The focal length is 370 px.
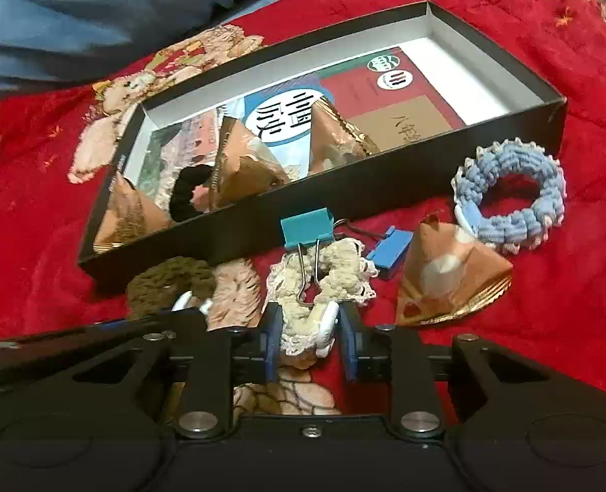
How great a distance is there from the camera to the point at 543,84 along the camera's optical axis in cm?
18.0

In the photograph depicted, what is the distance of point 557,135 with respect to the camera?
0.18 m

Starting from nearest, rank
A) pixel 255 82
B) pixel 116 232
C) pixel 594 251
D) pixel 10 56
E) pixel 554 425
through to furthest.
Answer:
pixel 554 425, pixel 594 251, pixel 116 232, pixel 255 82, pixel 10 56

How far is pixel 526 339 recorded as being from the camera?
0.452 feet

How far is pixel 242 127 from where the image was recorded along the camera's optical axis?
0.21 metres

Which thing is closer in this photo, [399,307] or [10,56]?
[399,307]

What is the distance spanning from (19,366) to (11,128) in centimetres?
66.3

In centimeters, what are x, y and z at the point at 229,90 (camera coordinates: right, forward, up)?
(-7.4, 35.0, 15.4)

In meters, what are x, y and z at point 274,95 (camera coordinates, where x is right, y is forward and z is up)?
(-0.027, 0.326, 0.137)

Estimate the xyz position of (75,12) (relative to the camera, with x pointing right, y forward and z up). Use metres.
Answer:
(-0.417, 0.491, 0.411)

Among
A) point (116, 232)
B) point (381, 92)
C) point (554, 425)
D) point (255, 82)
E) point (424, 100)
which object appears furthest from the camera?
point (255, 82)

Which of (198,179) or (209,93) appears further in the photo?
(209,93)

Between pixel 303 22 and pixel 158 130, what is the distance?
268 millimetres

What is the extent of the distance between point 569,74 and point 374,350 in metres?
0.29

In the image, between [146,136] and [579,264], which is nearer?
[579,264]

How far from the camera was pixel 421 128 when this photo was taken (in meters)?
0.24

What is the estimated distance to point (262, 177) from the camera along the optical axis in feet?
0.63

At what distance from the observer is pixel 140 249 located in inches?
8.30

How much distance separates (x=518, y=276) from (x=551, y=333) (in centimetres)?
3.5

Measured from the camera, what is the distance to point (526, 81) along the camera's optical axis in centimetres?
19.9

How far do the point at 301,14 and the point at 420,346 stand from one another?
54.3 cm

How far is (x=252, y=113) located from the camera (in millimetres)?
320
